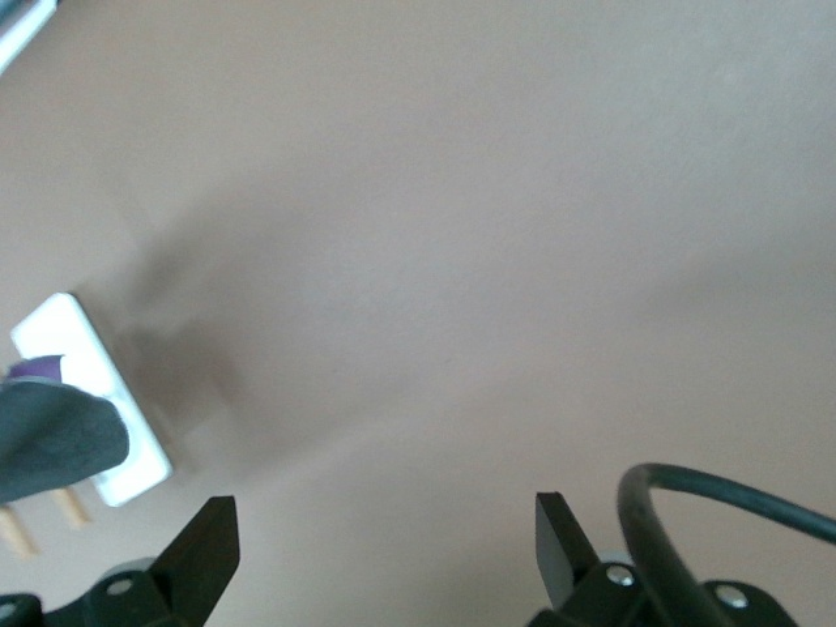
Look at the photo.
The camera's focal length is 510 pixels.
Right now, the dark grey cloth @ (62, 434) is 33.7 centimetres from the gripper tips.
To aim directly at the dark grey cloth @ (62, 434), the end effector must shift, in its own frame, down.
